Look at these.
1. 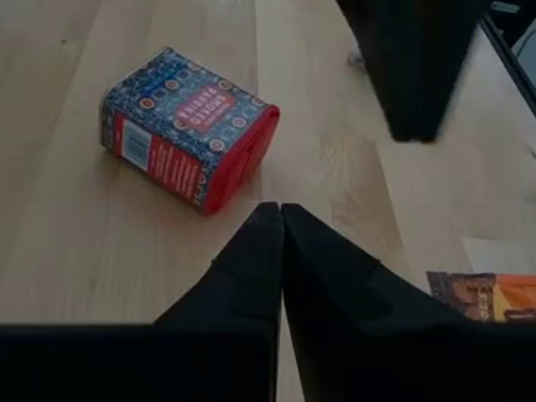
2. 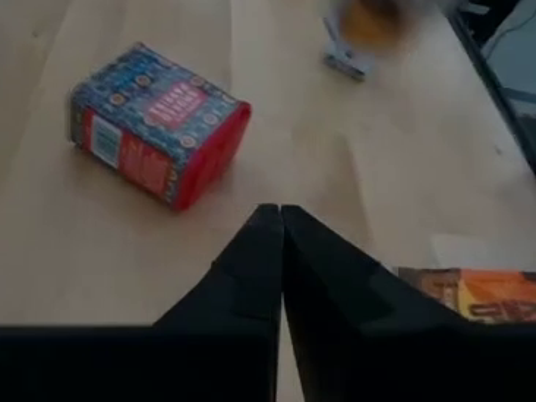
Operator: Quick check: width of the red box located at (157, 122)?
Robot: 3.7 in
